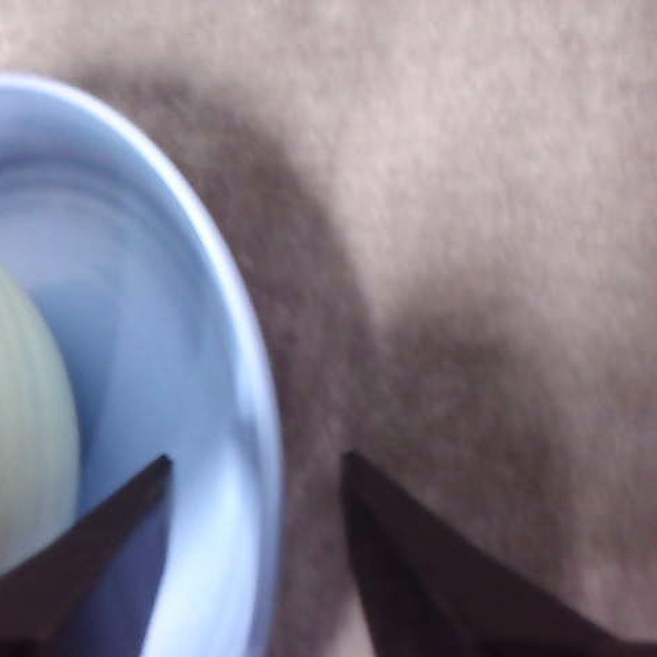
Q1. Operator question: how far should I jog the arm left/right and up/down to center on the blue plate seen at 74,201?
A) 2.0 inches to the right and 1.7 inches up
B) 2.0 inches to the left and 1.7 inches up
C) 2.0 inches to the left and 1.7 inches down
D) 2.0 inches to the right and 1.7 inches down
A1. B

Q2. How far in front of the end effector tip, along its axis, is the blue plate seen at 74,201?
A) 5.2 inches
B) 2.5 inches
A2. B

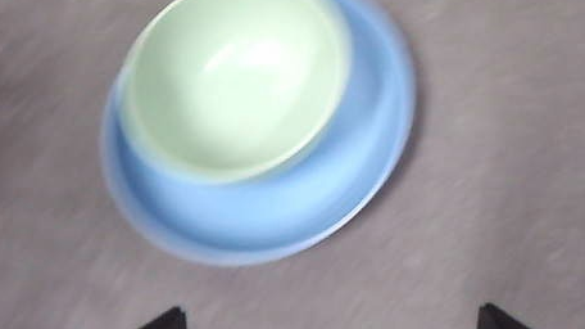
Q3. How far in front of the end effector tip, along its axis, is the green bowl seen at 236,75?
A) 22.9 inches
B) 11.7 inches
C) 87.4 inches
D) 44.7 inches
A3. B

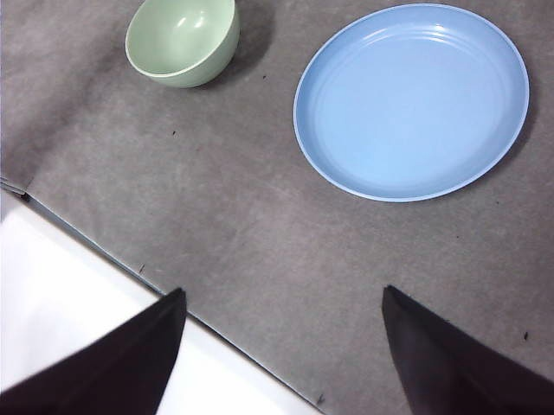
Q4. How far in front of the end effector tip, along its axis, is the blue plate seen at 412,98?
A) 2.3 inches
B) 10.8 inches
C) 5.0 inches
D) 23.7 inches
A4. B

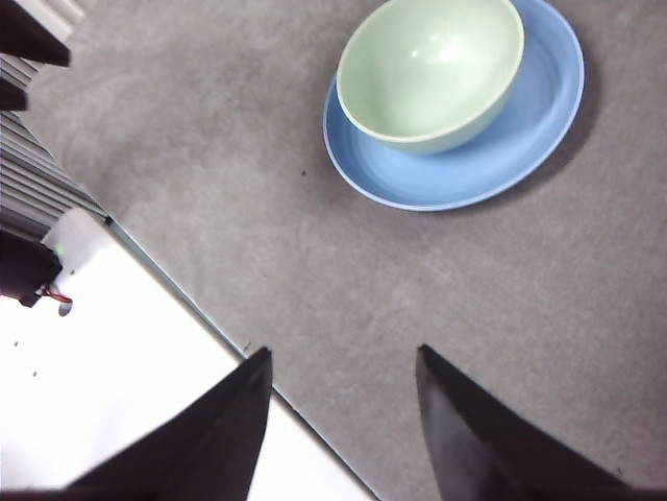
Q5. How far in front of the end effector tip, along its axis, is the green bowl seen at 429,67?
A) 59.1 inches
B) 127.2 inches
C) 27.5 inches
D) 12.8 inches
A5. D

